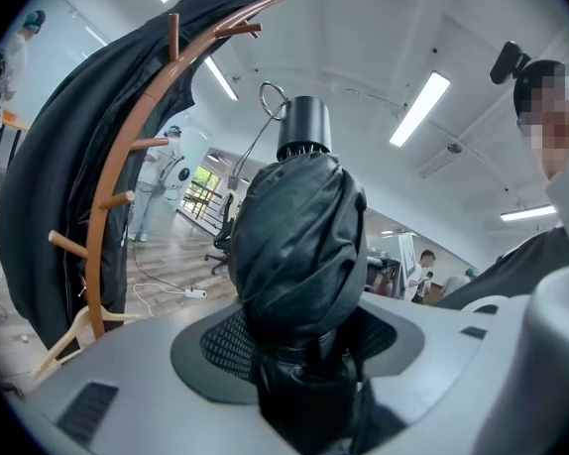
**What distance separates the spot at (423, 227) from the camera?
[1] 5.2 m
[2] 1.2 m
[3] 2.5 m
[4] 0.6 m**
[3] 2.5 m

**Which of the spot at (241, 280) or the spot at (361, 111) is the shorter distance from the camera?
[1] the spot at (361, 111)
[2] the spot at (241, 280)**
[2] the spot at (241, 280)

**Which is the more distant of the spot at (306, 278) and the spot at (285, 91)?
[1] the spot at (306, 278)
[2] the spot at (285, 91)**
[2] the spot at (285, 91)

